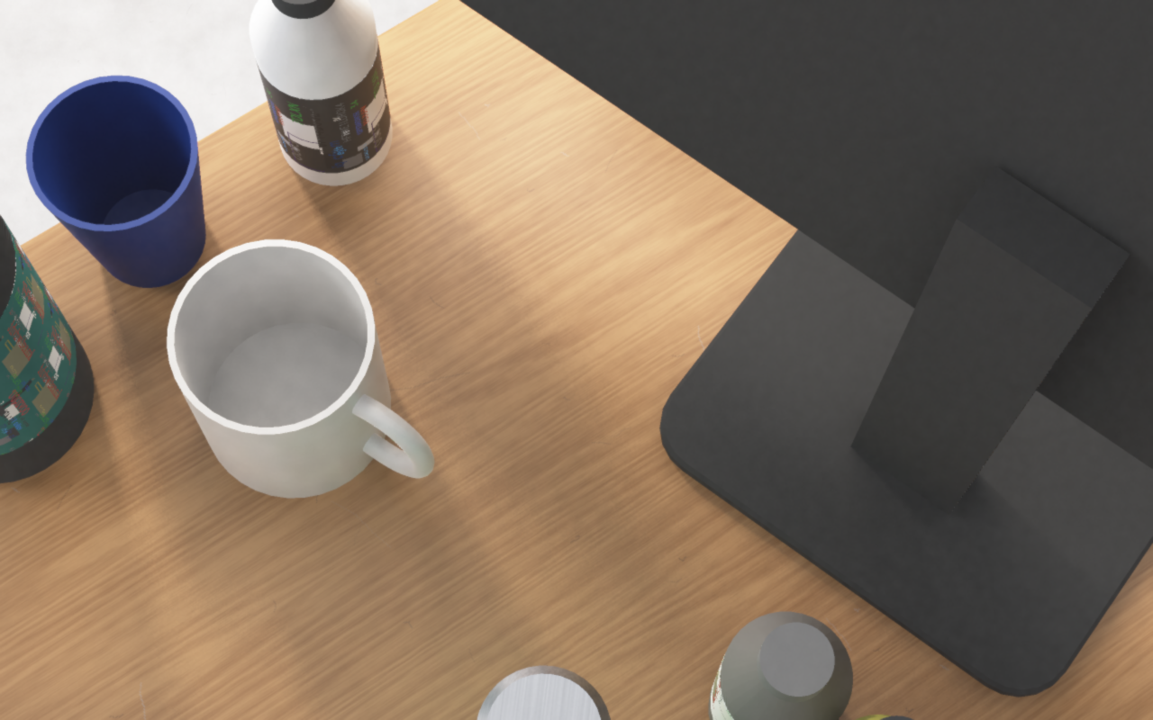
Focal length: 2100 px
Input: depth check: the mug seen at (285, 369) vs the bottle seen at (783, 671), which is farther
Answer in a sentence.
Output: Between the mug seen at (285, 369) and the bottle seen at (783, 671), the one lying at greater depth is the mug.
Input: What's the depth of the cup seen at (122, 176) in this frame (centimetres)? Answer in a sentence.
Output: The cup seen at (122, 176) has a depth from the camera of 101.0cm.
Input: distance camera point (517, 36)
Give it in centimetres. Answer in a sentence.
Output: The range from the camera to point (517, 36) is 91.3cm.
